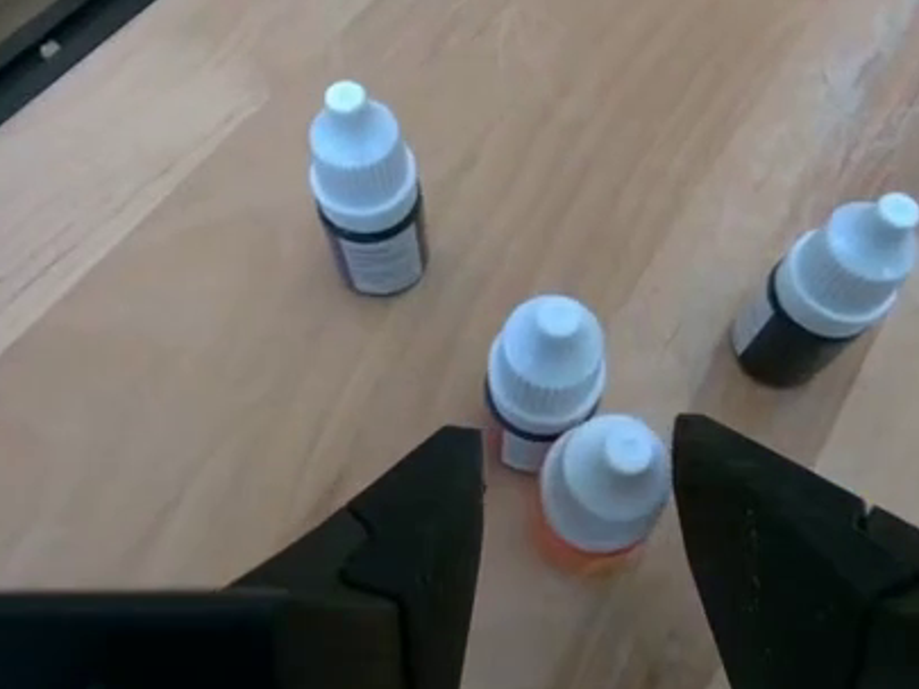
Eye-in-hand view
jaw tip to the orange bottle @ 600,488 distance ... 0.5 inches
